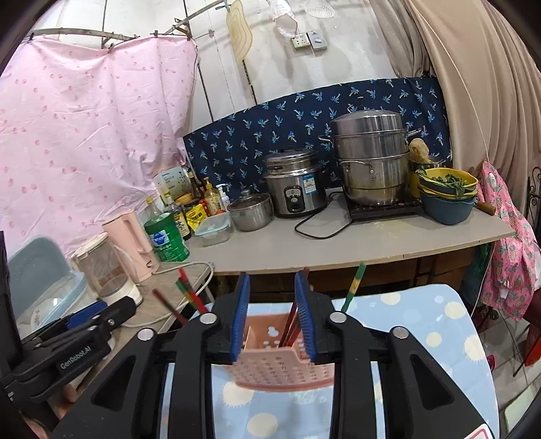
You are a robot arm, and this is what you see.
The surface at 208,211 from the surface at 218,99, distance? I need it in m.
0.669 m.
Camera-to-surface at 427,176 range? I need it in m.
0.585 m.
Is the surface at 149,314 nearer to the point the photo was taken from than the surface at 218,99?
Yes.
Depth-wise, the surface at 124,126 or the surface at 323,307: which comes first?
The surface at 323,307.
